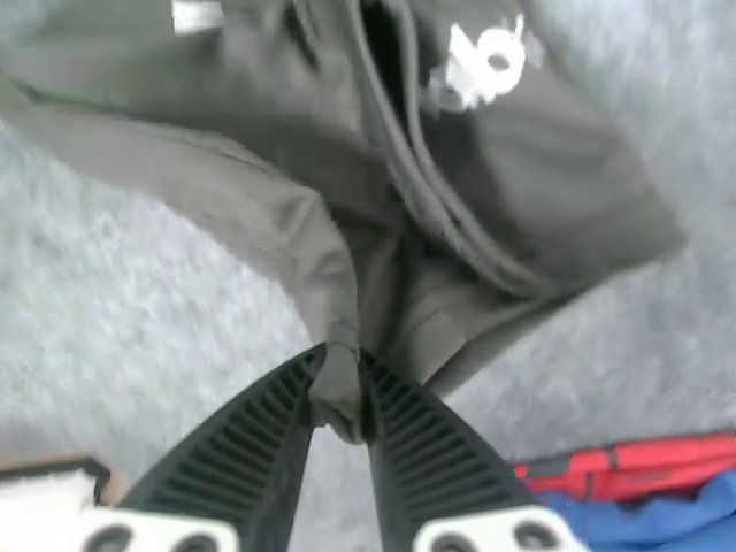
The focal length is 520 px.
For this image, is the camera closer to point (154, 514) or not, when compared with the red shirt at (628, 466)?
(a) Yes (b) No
a
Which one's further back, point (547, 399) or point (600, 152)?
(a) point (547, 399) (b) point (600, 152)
a
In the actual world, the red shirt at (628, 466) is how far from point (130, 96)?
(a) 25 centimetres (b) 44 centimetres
a
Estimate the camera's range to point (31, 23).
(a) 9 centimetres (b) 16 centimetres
b
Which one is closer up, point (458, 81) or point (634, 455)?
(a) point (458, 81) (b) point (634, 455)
a
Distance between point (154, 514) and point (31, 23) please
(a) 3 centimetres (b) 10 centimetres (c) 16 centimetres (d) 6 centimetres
c
